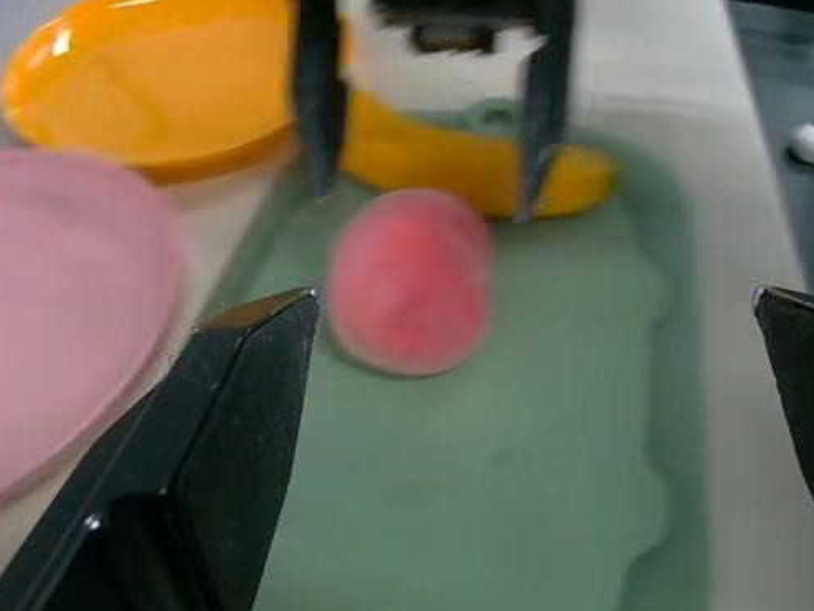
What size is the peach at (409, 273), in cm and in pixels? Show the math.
True size ≈ 6.7 cm
Opposite edges: (403, 373), (415, 189)
Size in pixels = √((415 − 403)² + (373 − 189)²) = 184 px
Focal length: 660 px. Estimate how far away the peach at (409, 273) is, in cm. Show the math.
Depth = focal length × true size ÷ size in pixels = 660 × 6.7 ÷ 184 = 24.0 cm
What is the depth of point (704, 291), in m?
0.283
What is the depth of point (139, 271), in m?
0.279
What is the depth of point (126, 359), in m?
0.252
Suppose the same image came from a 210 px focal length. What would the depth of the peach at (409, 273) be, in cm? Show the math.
Depth = focal length × true size ÷ size in pixels = 210 × 6.7 ÷ 184 = 7.6 cm
